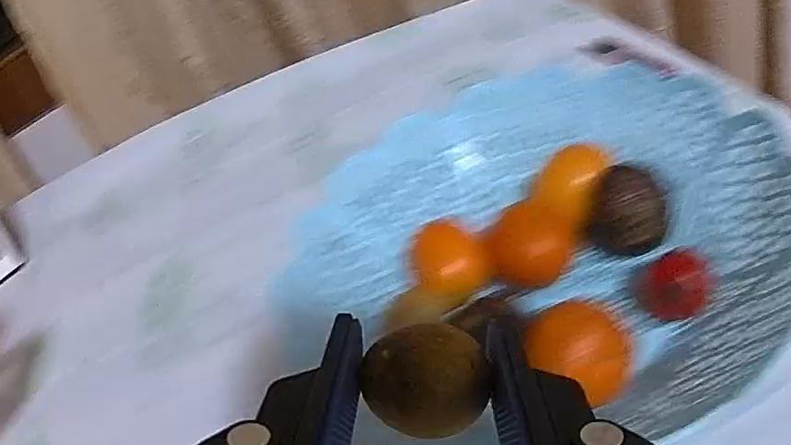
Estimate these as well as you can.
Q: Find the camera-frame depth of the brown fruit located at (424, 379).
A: 10.4 cm.
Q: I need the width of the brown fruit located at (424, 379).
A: roughly 2.6 cm
